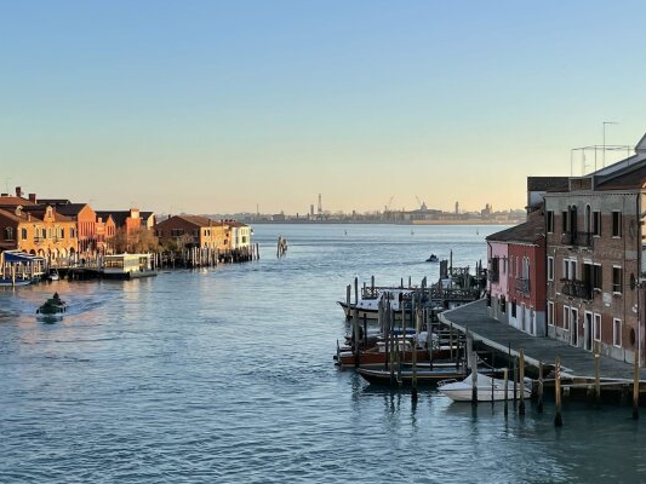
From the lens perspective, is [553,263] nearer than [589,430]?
No

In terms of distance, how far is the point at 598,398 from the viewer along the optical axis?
35.5 m

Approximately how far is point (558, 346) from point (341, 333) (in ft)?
70.1

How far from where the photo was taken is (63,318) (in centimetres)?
7028

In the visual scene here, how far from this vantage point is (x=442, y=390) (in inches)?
1548

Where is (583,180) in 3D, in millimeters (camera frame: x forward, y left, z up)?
(42442, -10510, 2468)

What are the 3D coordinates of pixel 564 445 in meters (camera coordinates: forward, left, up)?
(32.59, -7.47, -6.33)

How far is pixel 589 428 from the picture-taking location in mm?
34301

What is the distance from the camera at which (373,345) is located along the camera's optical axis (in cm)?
5007

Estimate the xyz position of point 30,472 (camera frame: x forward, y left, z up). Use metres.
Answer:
(30.31, 8.37, -6.62)

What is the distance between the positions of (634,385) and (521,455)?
542 cm

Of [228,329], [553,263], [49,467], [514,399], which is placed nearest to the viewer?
[49,467]

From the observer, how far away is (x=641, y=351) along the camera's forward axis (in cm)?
3762

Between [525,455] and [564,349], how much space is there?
39.2ft

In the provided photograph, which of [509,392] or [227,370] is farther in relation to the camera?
[227,370]

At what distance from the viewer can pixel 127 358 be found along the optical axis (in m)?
51.9

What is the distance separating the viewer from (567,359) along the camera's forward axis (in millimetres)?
39984

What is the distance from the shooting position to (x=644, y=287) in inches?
1482

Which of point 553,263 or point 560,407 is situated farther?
point 553,263

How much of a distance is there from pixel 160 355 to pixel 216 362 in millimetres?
3891

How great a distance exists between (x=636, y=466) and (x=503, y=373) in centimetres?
1117

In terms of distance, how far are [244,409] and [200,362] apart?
41.0 feet

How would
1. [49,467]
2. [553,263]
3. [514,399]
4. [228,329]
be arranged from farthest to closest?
[228,329]
[553,263]
[514,399]
[49,467]
